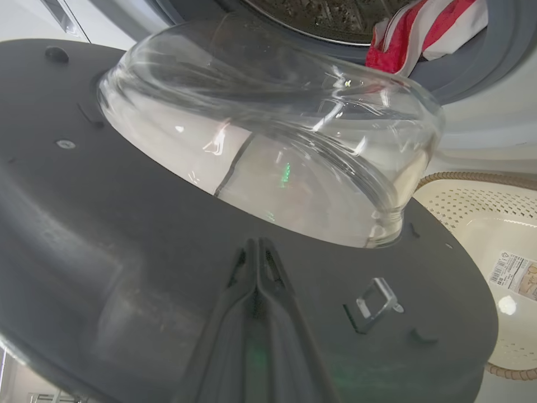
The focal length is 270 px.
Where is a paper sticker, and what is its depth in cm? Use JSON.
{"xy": [522, 275], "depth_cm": 38.6}
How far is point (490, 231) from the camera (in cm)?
44.4
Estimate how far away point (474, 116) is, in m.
0.270
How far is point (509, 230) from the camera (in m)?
0.416
